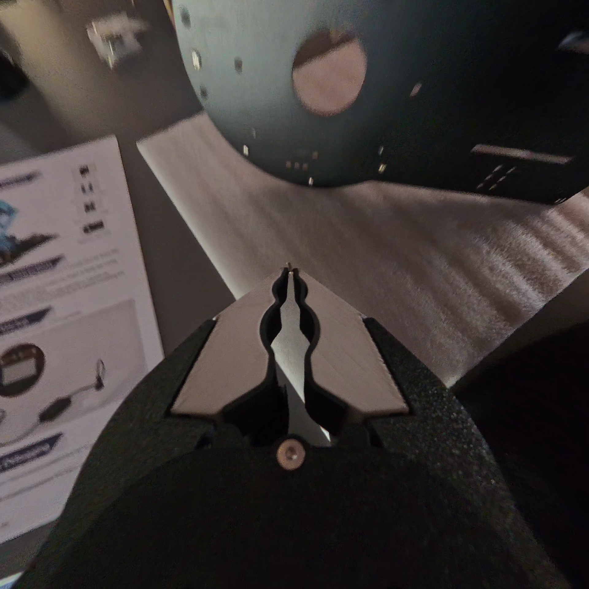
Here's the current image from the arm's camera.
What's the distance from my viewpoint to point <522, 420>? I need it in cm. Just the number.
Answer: 14.9
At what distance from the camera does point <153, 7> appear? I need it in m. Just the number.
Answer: 0.301
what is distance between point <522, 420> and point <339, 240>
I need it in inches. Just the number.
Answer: 6.4
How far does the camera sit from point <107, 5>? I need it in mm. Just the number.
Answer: 304
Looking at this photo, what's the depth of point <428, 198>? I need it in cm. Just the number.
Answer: 20.5
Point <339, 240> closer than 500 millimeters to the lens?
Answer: Yes.
